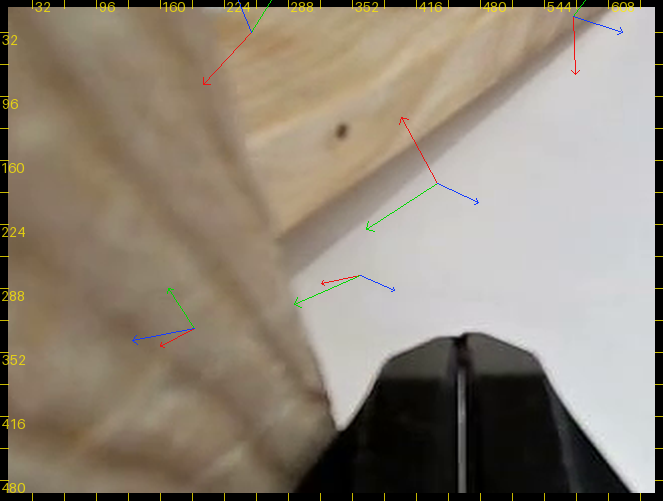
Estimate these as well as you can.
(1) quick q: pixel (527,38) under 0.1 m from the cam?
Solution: no
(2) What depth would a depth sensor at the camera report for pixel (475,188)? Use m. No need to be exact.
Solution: 0.16
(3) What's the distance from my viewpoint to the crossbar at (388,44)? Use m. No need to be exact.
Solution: 0.16
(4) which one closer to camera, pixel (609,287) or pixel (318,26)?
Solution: pixel (609,287)
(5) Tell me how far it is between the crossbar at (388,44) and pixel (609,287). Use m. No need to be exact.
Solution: 0.08
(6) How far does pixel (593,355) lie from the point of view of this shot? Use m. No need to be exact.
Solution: 0.11
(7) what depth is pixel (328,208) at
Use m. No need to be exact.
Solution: 0.15
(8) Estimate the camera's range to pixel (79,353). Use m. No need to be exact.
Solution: 0.06
